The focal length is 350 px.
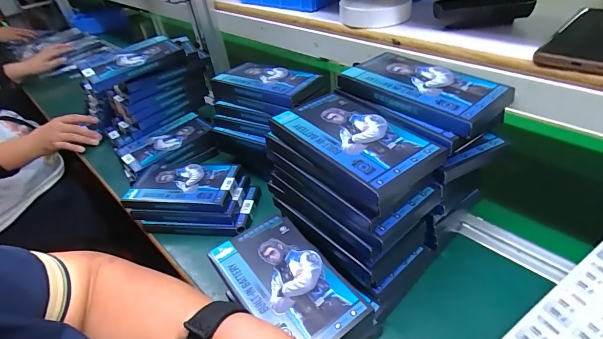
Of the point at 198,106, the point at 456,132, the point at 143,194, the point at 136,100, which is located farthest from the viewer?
the point at 198,106

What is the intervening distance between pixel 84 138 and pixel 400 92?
67.7 cm

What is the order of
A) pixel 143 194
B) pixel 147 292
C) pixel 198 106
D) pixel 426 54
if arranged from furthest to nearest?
pixel 198 106 > pixel 143 194 > pixel 426 54 > pixel 147 292

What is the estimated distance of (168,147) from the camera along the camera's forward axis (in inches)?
25.08

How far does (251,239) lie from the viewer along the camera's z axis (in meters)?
0.404

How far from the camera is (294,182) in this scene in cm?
40.8

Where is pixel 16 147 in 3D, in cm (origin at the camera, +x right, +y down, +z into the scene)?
(-58.6, -4.5, 73.2)

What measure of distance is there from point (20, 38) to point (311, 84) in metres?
1.274

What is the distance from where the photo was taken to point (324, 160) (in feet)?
1.143

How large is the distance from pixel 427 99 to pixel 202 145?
0.443 meters

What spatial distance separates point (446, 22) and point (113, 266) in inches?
18.11

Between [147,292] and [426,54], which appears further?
[426,54]

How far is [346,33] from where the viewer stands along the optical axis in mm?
505

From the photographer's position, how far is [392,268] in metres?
0.401

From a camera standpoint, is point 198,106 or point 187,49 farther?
point 198,106

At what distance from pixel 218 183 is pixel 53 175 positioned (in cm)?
66.6

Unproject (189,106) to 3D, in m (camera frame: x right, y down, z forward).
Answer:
(-0.230, -0.130, 0.726)

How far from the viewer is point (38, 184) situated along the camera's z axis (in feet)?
2.993

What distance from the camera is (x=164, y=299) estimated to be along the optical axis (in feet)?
0.935

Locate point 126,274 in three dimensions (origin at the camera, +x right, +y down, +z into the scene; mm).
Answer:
(-152, 92, 308)

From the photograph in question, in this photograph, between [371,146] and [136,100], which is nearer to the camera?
[371,146]

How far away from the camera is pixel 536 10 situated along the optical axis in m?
0.421

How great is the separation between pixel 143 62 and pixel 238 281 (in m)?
0.435
